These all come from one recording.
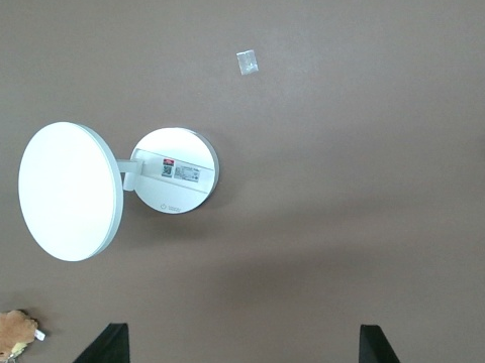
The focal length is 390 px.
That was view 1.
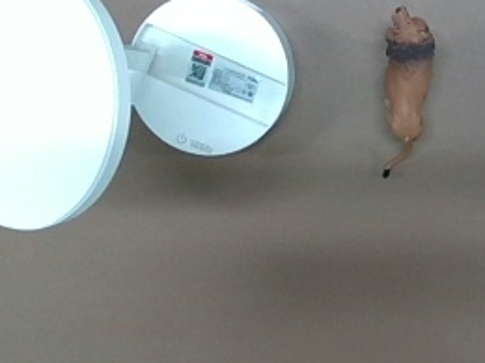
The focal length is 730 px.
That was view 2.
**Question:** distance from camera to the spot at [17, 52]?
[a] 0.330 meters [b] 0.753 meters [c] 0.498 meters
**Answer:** a

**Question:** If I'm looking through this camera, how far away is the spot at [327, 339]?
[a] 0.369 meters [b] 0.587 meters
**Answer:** b

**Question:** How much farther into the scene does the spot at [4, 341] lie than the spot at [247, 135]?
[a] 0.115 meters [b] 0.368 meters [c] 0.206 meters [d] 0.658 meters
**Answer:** a

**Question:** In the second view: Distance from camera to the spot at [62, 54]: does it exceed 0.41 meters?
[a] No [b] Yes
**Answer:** a

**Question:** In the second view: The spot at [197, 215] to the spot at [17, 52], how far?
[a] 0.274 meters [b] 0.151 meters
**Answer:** a

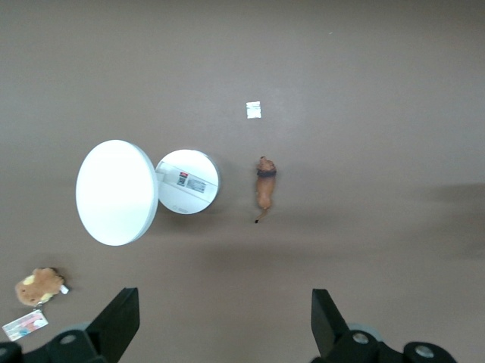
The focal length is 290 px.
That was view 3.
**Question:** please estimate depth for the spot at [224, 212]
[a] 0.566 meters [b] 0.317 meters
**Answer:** a

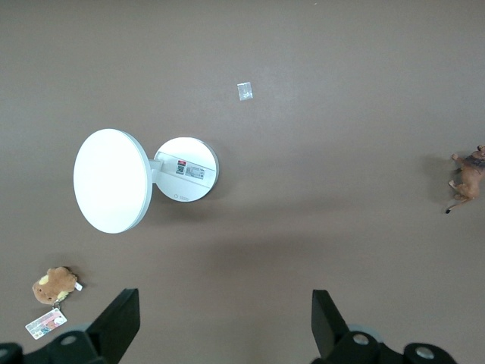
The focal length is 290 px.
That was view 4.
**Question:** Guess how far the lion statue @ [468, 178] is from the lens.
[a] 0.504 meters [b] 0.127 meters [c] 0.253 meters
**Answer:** a

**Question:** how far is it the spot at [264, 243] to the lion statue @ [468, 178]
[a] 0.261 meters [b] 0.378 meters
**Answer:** b

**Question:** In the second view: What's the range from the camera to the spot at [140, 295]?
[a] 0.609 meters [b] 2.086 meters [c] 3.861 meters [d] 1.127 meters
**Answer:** a

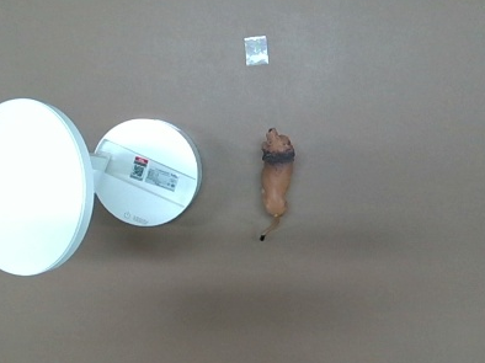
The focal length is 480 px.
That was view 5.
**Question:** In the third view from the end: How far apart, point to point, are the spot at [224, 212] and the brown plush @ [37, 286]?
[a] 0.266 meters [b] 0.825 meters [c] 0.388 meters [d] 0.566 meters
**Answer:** c

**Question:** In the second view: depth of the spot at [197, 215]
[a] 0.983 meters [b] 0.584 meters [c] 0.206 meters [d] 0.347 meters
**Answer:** b

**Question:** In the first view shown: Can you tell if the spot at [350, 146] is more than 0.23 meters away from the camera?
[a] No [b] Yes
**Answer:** b

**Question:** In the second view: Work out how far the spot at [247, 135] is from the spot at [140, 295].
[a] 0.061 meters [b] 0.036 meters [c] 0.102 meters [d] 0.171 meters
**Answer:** d

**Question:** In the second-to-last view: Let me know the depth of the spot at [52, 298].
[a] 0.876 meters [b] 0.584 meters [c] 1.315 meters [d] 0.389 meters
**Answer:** b

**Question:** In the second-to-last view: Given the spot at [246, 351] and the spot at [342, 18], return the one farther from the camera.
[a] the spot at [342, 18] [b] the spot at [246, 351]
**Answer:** b

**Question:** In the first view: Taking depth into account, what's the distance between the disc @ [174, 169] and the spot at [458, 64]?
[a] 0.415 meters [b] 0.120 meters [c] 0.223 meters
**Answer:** a

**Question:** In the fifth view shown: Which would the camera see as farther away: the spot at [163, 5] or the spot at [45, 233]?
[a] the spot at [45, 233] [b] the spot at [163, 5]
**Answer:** b

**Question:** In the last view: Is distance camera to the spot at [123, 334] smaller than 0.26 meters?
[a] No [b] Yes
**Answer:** a

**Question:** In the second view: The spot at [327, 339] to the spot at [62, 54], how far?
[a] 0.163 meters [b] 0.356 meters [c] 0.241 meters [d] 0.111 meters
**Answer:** b

